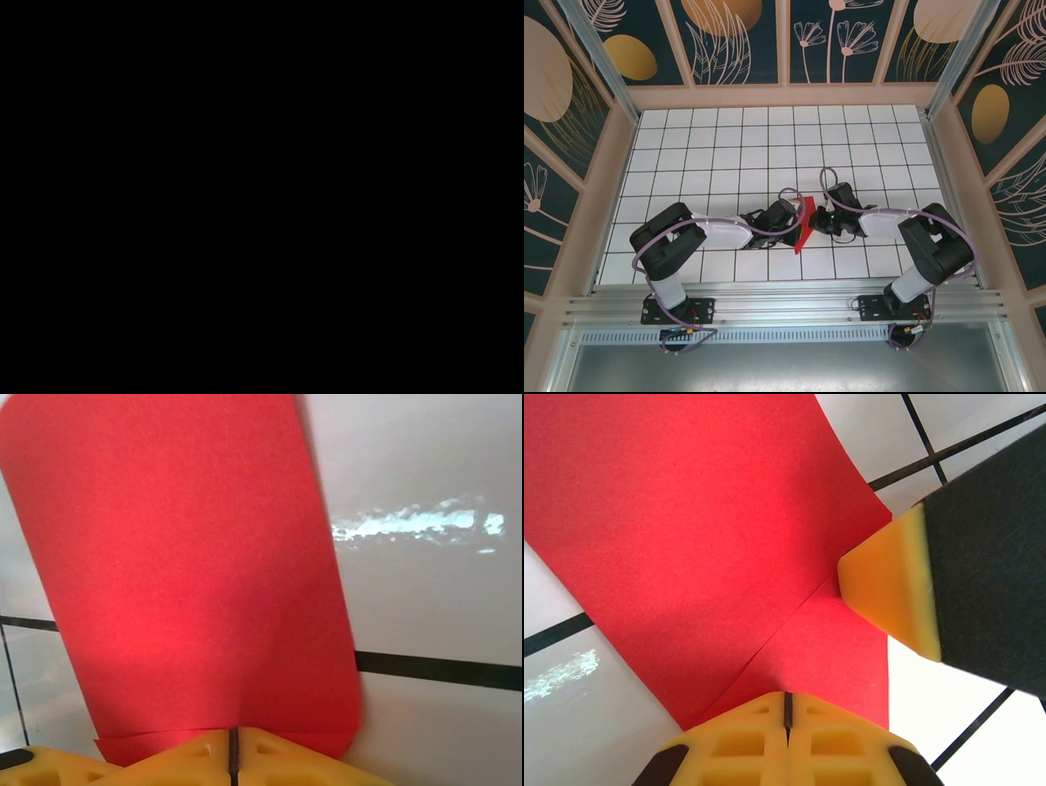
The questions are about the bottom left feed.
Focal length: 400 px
Relative to the gripper, is the sheet at [186, 549] on the left? Reply YES or NO.

YES

Quick one: in the hand's frame, is the sheet at [186, 549] up or down from the tool line, and how far?

Up by 42 mm

how far till the fingertips are even with the sheet at [186, 549]

20 mm

